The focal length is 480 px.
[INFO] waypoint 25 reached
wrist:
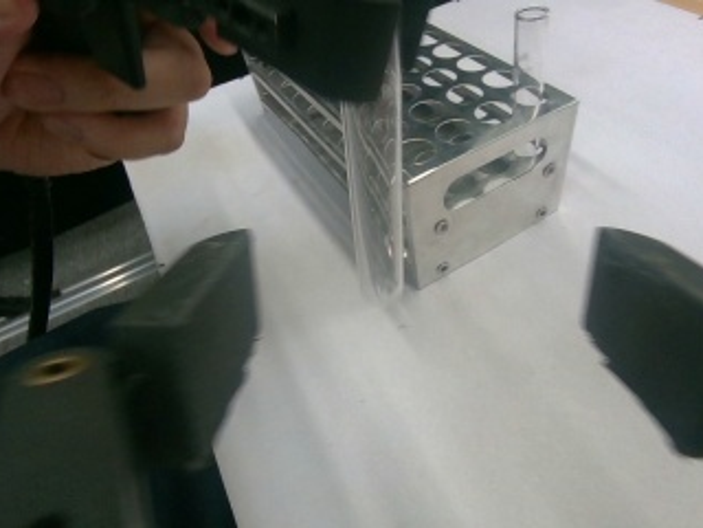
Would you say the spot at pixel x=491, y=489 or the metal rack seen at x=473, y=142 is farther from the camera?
the metal rack seen at x=473, y=142

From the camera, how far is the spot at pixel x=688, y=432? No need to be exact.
roughly 7cm

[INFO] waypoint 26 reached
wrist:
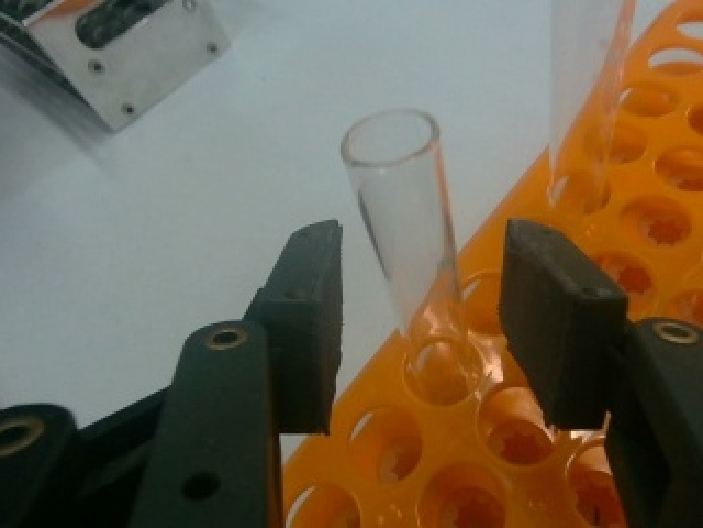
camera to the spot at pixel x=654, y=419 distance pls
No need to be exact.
roughly 6cm

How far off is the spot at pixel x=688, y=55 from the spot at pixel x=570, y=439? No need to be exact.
roughly 14cm

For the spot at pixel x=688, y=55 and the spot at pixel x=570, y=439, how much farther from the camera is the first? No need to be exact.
roughly 5cm

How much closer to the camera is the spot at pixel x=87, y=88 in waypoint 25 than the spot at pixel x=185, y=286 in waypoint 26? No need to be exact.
7cm

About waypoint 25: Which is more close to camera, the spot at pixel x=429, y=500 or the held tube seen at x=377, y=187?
the held tube seen at x=377, y=187

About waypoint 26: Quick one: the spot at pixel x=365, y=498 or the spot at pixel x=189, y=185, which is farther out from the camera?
the spot at pixel x=189, y=185

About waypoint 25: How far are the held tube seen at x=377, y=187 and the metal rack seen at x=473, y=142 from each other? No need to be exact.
roughly 11cm

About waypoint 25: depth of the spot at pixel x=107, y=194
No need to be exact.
roughly 130cm

